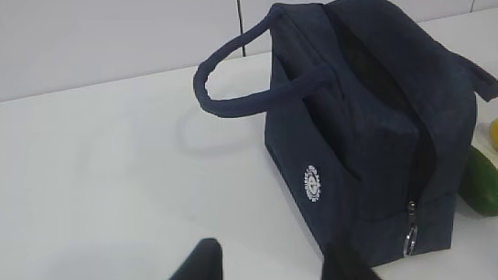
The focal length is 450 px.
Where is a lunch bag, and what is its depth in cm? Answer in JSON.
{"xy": [373, 130], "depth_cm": 33.1}
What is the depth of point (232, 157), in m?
0.557
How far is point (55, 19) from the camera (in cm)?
60.4
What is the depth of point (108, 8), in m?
0.613
